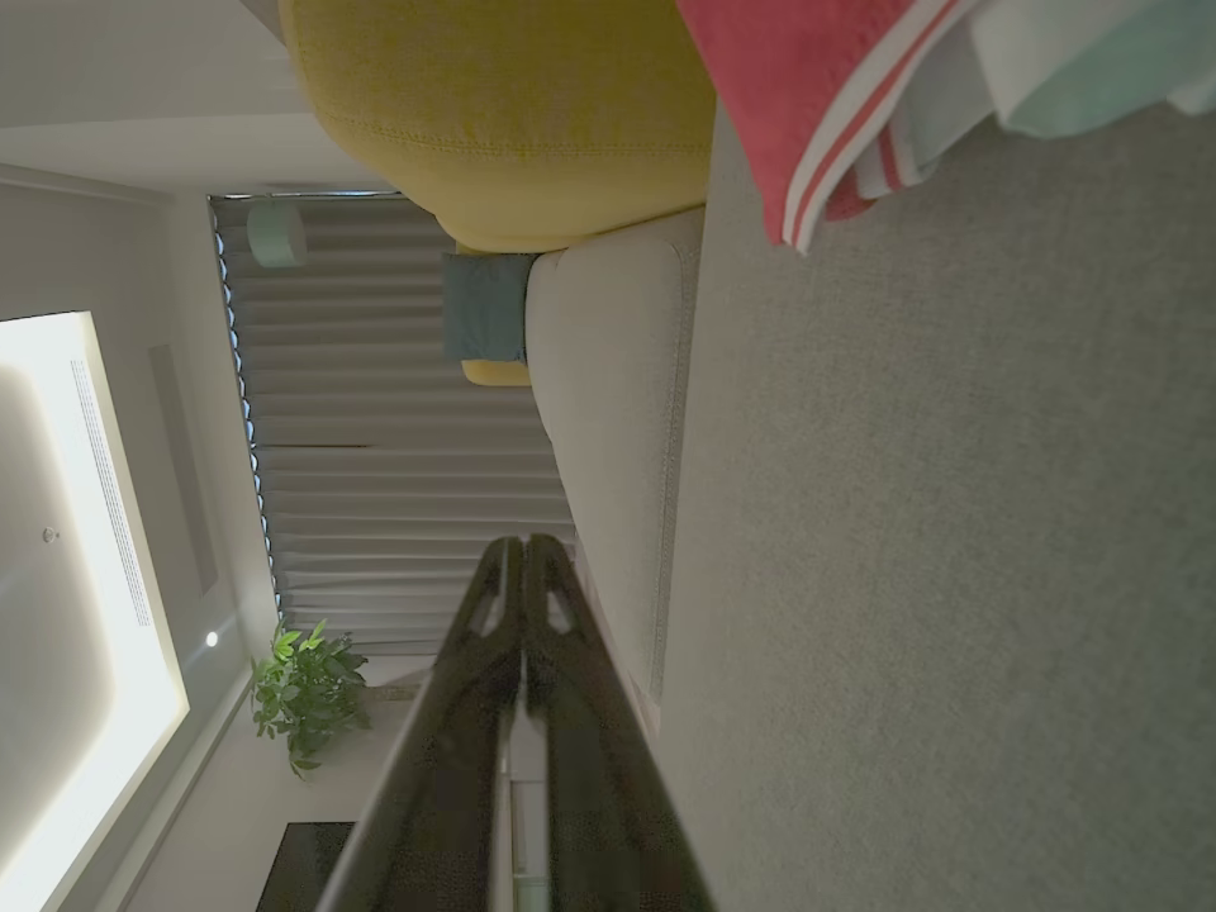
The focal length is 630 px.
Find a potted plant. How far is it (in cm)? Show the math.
Position in the image: (307, 679)
Opposite edges: (258, 728), (354, 654)
Size in pixels = sqrt((354 - 258)**2 + (728 - 654)**2) = 121 px
Physical size ~ 69.6 cm
Distance = focal length * physical size / size in pixels = 630 * 69.6 / 121 = 362.4 cm
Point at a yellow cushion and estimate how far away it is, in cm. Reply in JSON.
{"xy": [526, 109], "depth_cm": 46.8}
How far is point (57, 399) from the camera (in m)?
2.697
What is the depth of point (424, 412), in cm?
385.0
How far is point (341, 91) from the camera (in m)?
0.466
